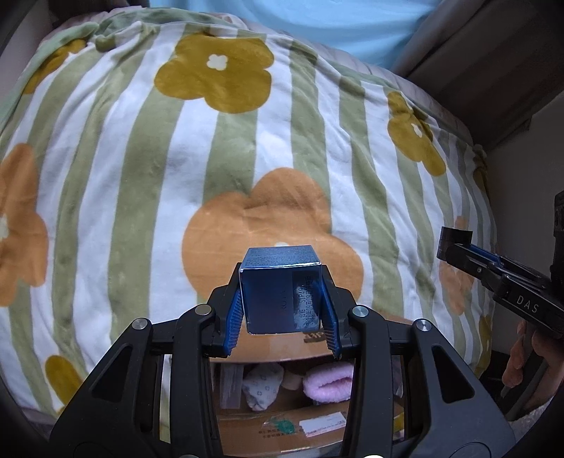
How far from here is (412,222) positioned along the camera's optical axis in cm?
43.8

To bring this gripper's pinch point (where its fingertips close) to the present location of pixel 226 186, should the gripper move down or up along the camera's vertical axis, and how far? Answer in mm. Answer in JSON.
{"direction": "up", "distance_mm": 85}

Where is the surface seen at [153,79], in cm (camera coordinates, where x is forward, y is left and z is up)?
(31.0, 26.0, 28.2)

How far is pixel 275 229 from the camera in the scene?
1.126 feet

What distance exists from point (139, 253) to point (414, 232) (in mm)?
537

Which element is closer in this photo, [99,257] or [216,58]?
[99,257]

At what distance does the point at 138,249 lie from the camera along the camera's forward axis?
0.262 m

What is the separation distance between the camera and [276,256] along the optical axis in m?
0.116

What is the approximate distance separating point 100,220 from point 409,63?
114.5 cm

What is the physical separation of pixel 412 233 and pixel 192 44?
68.2 cm

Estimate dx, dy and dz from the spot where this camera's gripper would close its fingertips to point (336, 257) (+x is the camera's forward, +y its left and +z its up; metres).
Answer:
(0.231, -0.093, -0.031)

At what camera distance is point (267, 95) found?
0.395 metres

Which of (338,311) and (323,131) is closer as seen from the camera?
(338,311)

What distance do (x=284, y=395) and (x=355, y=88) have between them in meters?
0.701

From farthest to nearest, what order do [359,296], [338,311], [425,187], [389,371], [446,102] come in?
1. [446,102]
2. [425,187]
3. [359,296]
4. [338,311]
5. [389,371]

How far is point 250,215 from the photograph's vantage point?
1.110 feet

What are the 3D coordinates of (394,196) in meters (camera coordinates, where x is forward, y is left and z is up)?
(0.445, -0.254, 0.052)

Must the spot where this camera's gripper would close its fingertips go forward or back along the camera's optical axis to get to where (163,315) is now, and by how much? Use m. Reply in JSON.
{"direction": "forward", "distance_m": 0.119}

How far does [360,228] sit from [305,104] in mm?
287

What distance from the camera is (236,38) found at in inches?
15.68

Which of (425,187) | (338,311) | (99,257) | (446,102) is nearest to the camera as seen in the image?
(338,311)

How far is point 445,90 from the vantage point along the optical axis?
26.36 inches

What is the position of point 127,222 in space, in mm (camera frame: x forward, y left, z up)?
(262, 232, -6)

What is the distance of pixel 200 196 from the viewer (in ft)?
1.035

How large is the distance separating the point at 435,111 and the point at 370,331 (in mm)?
970

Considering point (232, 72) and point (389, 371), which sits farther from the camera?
point (232, 72)

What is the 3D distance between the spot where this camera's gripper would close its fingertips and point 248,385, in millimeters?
227
